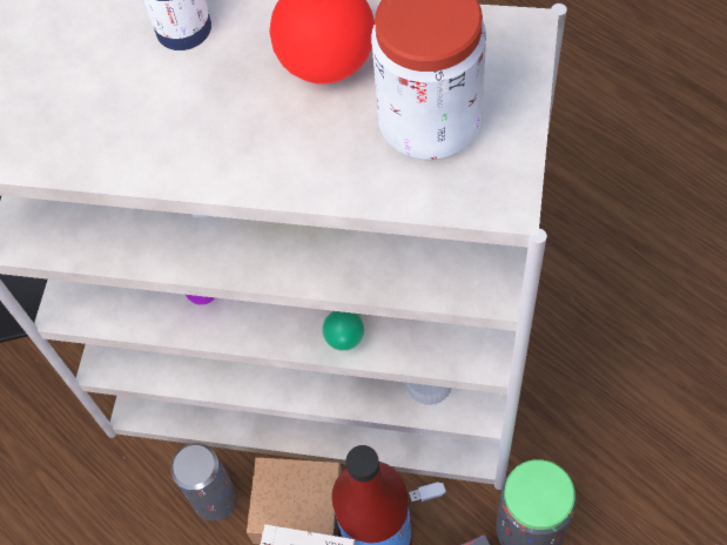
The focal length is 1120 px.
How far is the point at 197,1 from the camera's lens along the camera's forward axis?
2.791ft

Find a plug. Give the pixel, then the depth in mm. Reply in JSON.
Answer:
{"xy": [428, 492], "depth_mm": 1305}

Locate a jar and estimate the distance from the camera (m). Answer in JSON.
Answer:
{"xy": [534, 509], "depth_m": 1.150}

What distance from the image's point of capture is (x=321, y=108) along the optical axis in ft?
2.784

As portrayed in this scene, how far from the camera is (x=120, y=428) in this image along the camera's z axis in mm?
1355

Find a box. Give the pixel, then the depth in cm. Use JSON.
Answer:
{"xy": [293, 496], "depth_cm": 126.6}

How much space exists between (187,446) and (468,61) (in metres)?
0.637

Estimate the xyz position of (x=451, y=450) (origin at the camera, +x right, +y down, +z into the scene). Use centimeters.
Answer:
(10.3, 20.8, 131.7)

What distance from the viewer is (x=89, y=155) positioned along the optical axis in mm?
842

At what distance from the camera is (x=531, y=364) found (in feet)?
4.527

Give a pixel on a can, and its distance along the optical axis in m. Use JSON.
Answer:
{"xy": [203, 480], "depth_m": 1.197}

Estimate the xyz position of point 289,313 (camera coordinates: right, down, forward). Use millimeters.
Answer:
(-72, 39, 1092)

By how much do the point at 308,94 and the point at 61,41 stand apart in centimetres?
21.1

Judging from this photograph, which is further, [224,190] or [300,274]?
[300,274]

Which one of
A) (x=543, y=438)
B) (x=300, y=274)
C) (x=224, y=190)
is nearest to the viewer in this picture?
(x=224, y=190)

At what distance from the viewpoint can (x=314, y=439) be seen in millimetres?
1333

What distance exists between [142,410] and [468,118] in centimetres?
72.5

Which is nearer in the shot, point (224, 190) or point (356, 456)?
point (224, 190)

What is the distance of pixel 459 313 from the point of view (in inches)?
36.30

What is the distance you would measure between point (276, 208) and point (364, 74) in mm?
133

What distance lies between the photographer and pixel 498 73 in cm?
85.3
